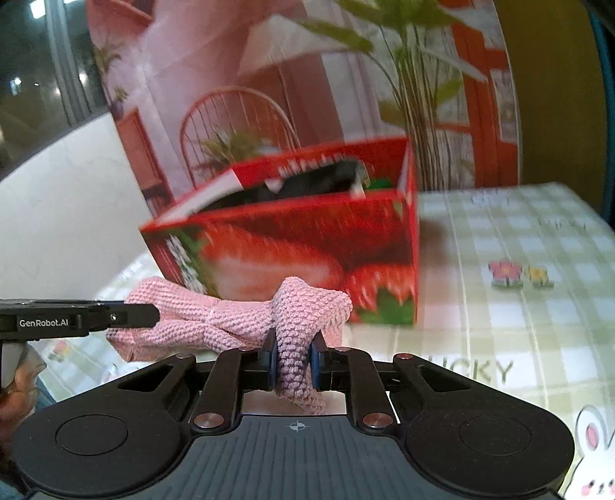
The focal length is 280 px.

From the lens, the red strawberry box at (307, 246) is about 24 centimeters away.
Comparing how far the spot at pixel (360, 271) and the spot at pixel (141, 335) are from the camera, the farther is the spot at pixel (360, 271).
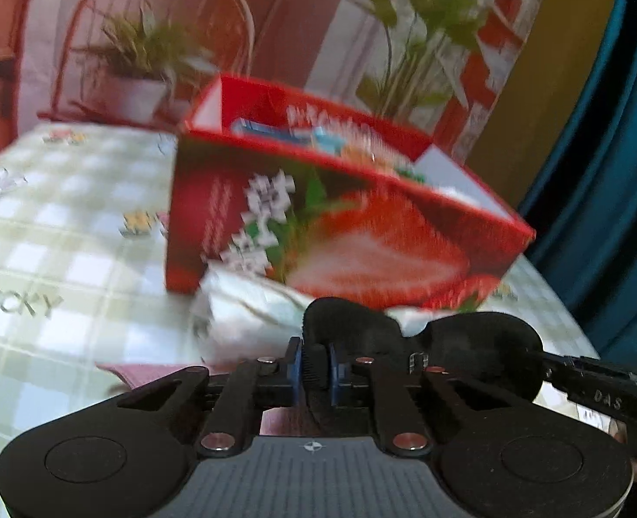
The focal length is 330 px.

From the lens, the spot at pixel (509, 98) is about 60 centimeters away.
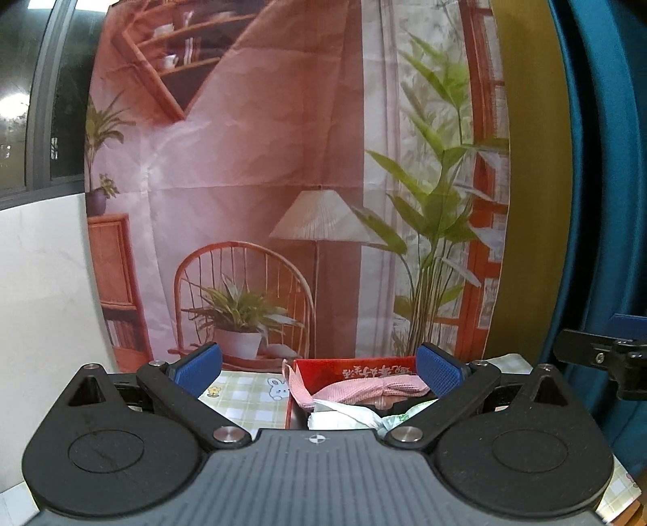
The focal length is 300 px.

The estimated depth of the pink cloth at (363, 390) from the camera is 46 centimeters.
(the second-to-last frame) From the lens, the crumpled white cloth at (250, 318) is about 18 centimeters away.
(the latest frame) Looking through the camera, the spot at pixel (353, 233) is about 73 centimeters away.
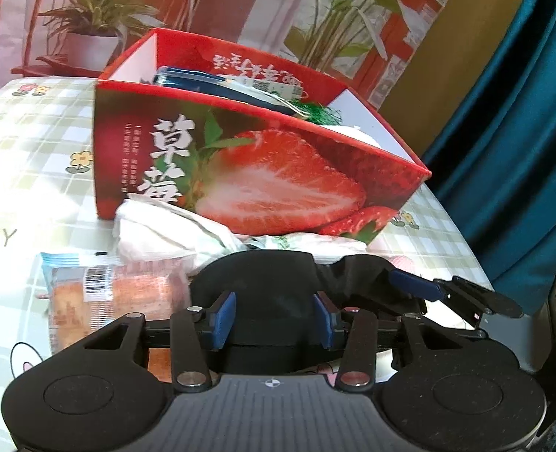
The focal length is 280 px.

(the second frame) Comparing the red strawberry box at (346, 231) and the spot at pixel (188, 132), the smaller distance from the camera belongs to the spot at pixel (188, 132).
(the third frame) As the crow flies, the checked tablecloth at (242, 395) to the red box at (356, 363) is 28 centimeters.
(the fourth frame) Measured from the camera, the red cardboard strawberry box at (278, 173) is 22 centimeters away.
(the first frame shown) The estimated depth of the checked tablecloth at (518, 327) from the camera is 20 centimeters.
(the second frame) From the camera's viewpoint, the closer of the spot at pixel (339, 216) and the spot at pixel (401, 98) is the spot at pixel (339, 216).
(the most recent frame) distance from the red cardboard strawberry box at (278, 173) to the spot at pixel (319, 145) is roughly 4 centimeters
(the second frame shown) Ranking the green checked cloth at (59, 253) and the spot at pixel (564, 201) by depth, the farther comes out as the spot at pixel (564, 201).
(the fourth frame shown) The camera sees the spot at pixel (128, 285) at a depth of 14 centimeters.
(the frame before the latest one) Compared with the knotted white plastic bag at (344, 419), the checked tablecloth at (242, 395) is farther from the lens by 26 centimeters.
